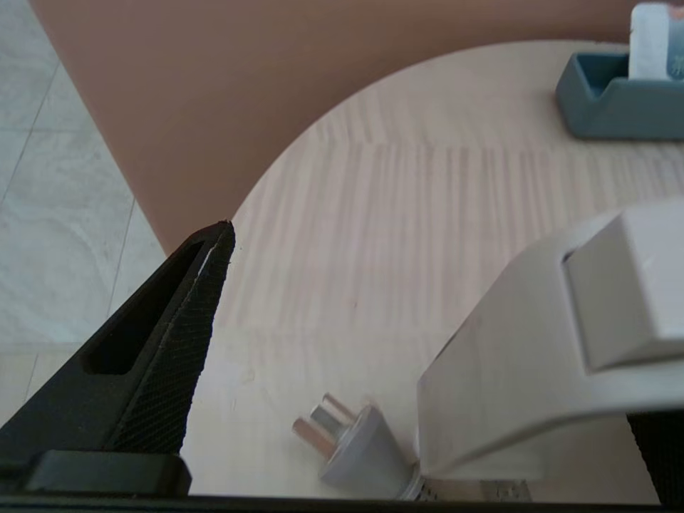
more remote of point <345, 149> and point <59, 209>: Point <59, 209>.
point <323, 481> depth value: 20.4 centimeters.
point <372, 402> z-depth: 22.2 centimeters.
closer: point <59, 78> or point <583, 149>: Point <583, 149>.
